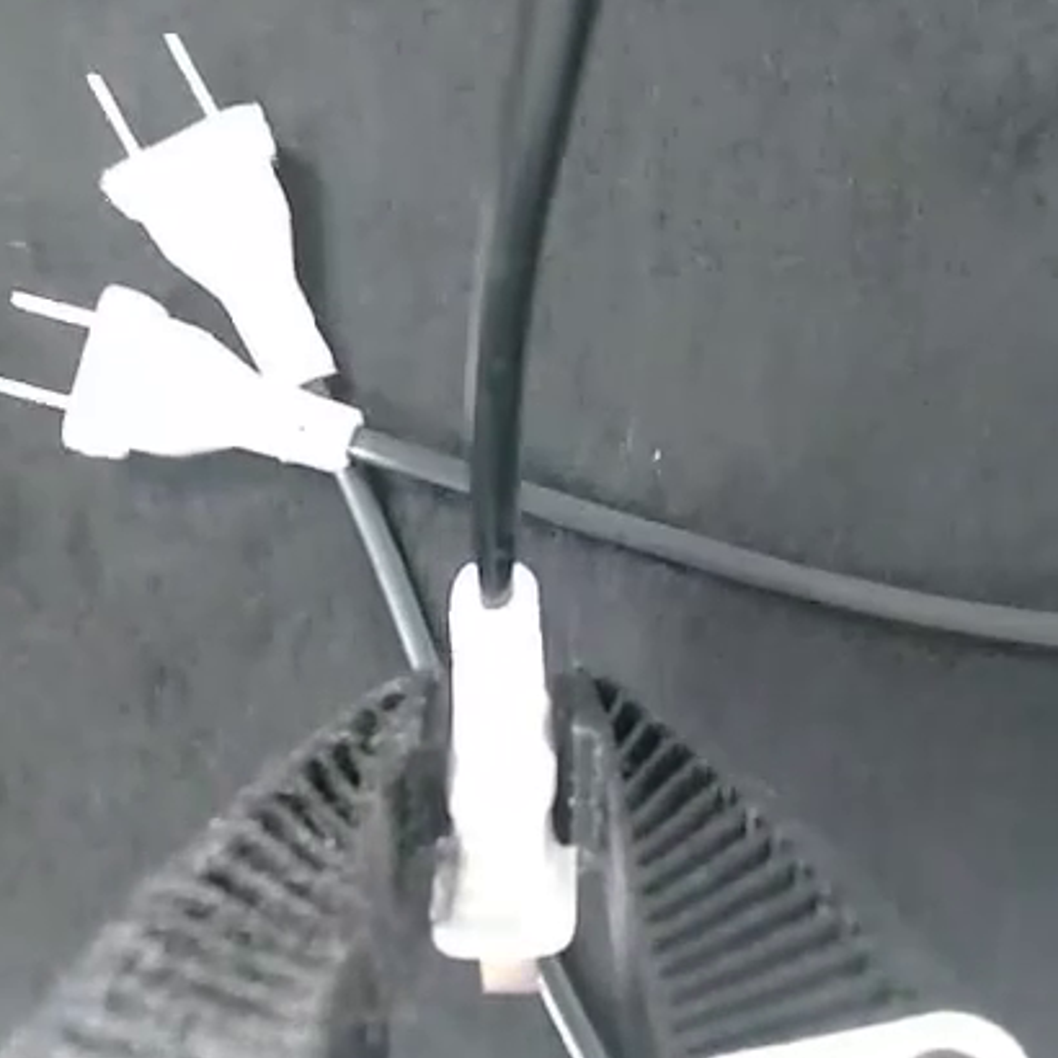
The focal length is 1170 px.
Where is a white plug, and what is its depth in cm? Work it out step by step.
Position in the image: (205, 194)
Opposite edges: (170, 260), (272, 169)
Apparent size = sqrt((272 - 170)^2 + (260 - 169)^2) = 137 px
True size: about 2.1 cm
Distance from the camera = focal length * true size / apparent size = 1170 * 2.1 / 137 = 17.9 cm
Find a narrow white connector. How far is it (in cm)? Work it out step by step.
Position in the image: (504, 899)
Opposite edges: (503, 605), (503, 989)
Apparent size = 989 - 605 = 384 px
True size: about 4.1 cm
Distance from the camera = focal length * true size / apparent size = 1170 * 4.1 / 384 = 12.5 cm
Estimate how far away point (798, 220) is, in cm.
17.7
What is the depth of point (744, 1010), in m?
0.09
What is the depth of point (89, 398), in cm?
17.5
